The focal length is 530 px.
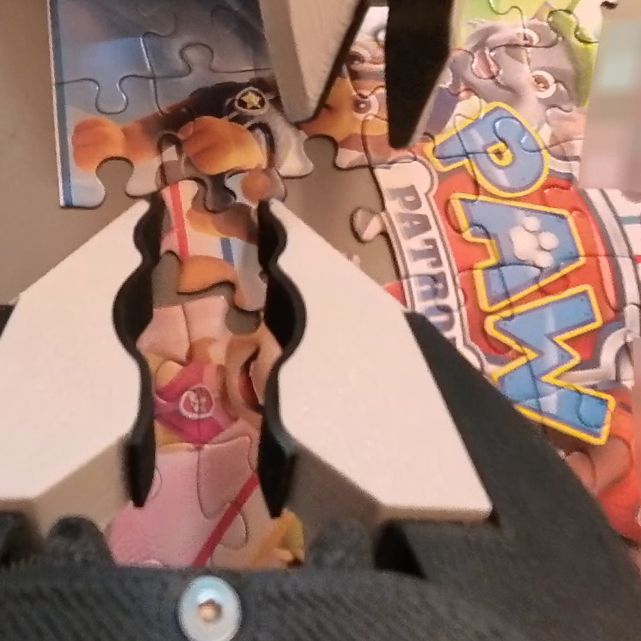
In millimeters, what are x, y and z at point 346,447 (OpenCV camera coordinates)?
(2, 16, 75)

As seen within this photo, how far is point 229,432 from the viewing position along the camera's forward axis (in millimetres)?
150

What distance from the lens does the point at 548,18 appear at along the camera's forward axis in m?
0.20

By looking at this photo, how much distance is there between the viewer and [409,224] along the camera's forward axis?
0.17m

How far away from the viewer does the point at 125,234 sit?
0.347 ft

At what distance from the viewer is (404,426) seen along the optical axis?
7.9 cm

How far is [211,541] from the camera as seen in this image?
14.5 cm

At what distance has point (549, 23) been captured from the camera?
0.650 ft

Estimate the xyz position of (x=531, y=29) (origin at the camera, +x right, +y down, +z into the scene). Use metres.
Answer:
(0.073, -0.107, 0.196)

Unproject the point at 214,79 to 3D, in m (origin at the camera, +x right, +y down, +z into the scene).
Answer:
(-0.036, -0.081, 0.163)

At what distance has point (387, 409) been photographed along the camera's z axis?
81mm

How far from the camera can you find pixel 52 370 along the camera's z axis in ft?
0.25
